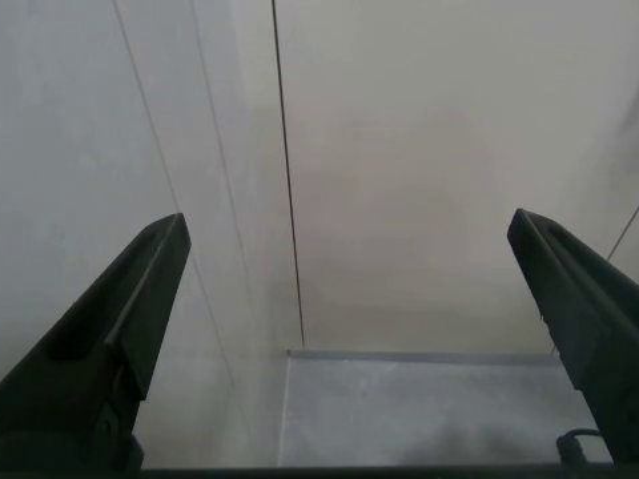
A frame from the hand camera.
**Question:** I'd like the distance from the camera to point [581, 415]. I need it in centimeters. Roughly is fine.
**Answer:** 72 cm

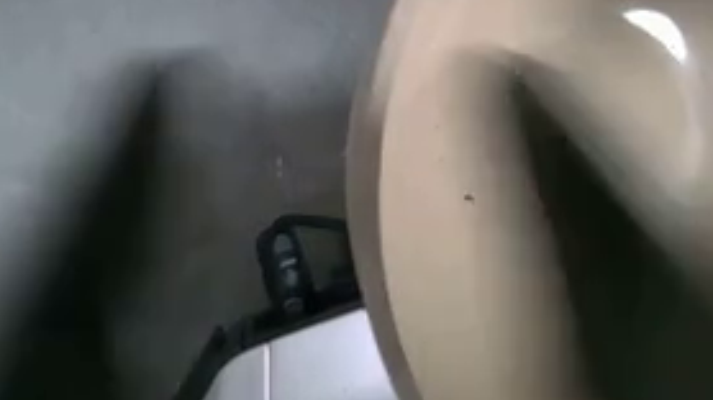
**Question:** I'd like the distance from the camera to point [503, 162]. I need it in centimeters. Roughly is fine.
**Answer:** 15 cm

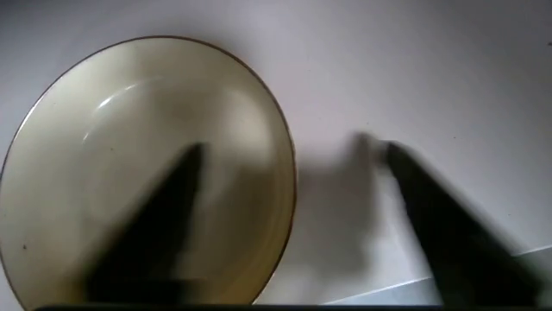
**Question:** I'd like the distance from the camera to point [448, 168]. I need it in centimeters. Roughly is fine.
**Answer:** 15 cm

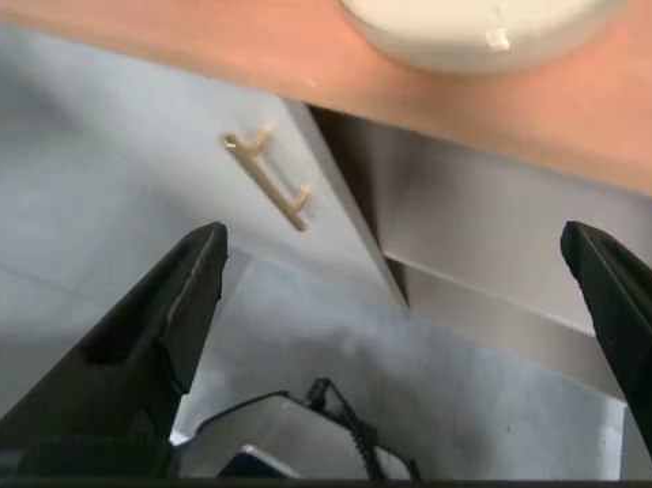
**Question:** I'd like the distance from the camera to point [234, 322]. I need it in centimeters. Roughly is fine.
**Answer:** 107 cm

